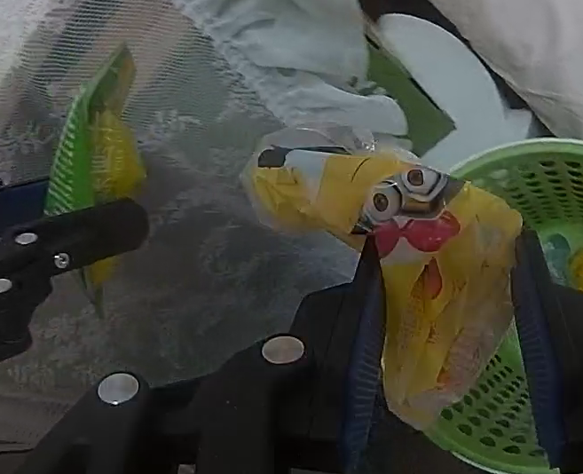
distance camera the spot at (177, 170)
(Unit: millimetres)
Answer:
390 millimetres
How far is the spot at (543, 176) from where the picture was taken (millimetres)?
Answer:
431 millimetres
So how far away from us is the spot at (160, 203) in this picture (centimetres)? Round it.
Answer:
42 centimetres
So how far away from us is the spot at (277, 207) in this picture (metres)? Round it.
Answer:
0.12 metres
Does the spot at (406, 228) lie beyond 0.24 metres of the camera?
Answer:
Nope
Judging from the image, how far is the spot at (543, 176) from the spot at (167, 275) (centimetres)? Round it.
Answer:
35 centimetres
